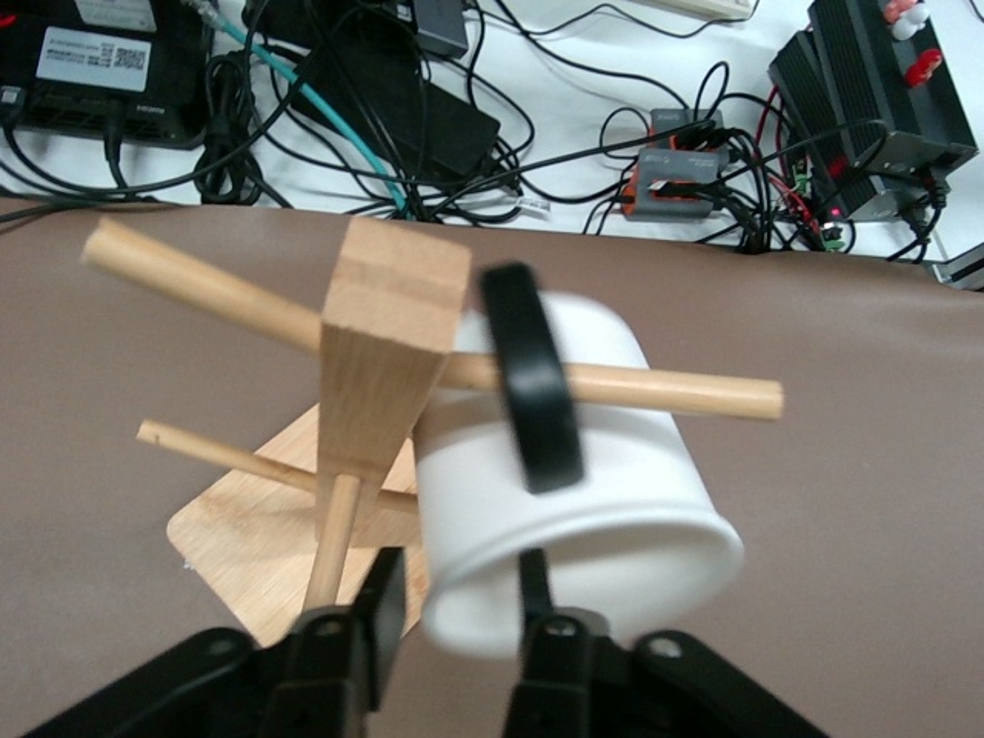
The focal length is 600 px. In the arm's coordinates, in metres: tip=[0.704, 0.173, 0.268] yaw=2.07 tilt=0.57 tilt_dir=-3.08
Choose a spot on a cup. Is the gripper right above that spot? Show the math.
Cup: pixel (637, 541)
Where the gripper would land: (453, 602)
Gap right in the picture: about 0.060 m
Gap up in the picture: about 0.018 m
Picture right, in the arm's axes = (cos(yaw), sin(yaw)) = (cos(2.07), sin(2.07)) = (-0.479, 0.878)
Picture up, in the arm's axes = (-sin(yaw), cos(yaw)) = (-0.878, -0.479)
Move = gap right * picture right + gap up * picture up = 0.060 * (-0.479, 0.878) + 0.018 * (-0.878, -0.479) = (-0.045, 0.044) m
Goal = tip + move = (0.704, 0.173) + (-0.045, 0.044) = (0.659, 0.217) m
Length of the move = sqrt((-0.045)^2 + 0.044^2) = 0.063 m
Lined up (within 0.02 m)? 0.063 >= 0.02, so no
